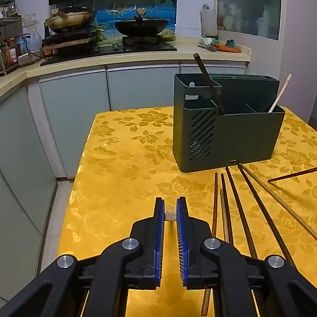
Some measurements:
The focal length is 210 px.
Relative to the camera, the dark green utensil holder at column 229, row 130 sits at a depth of 33.3 cm.
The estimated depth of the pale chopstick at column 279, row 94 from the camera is 35.0 cm.
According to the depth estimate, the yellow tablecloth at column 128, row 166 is 39.5 cm from the camera.
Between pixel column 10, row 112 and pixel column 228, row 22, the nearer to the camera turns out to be pixel column 10, row 112.
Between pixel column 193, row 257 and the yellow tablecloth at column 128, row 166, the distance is 33.3 cm.
